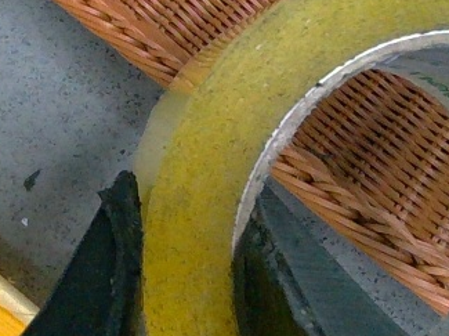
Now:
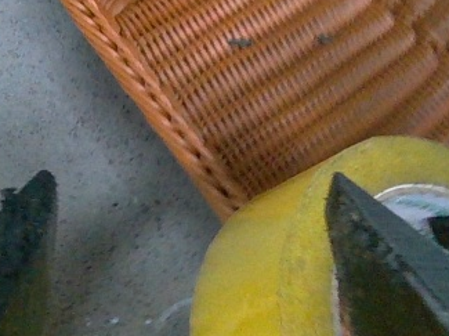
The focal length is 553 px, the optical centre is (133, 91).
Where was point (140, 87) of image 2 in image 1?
[108, 25]
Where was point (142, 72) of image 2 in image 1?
[107, 9]
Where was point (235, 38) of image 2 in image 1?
out of view
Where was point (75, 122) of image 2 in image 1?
[62, 80]
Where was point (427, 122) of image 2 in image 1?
out of view
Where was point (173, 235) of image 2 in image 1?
hidden
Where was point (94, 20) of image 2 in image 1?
out of view
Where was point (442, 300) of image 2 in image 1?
on the gripper
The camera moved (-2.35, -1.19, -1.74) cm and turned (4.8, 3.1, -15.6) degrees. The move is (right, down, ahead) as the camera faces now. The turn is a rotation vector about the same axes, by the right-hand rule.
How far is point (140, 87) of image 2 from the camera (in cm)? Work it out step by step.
In image 1: (108, 25)
Lens distortion: small
Corrected for the turn = (108, 25) rotated by (-4.8, -3.1, 15.6) degrees = (91, 63)
Shift in x = 91 - 140 = -49 px
Pixels from centre = 91 - 133 = -42 px
Depth = (focal length · move right - pixels from centre · move ahead) / shift = (553 · (-2.35) - (-42) · (-1.74)) / (-49) = (-1299.55 - 73.08) / (-49) = -1372.63 / (-49) = 28.0 cm
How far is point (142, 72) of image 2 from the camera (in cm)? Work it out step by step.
In image 1: (107, 9)
Lens distortion: small
Corrected for the turn = (107, 9) rotated by (-4.8, -3.1, 15.6) degrees = (94, 47)
Shift in x = 94 - 142 = -48 px
Pixels from centre = 94 - 133 = -39 px
Depth = (focal length · move right - pixels from centre · move ahead) / shift = (553 · (-2.35) - (-39) · (-1.74)) / (-48) = (-1299.55 - 67.86) / (-48) = -1367.41 / (-48) = 28.5 cm
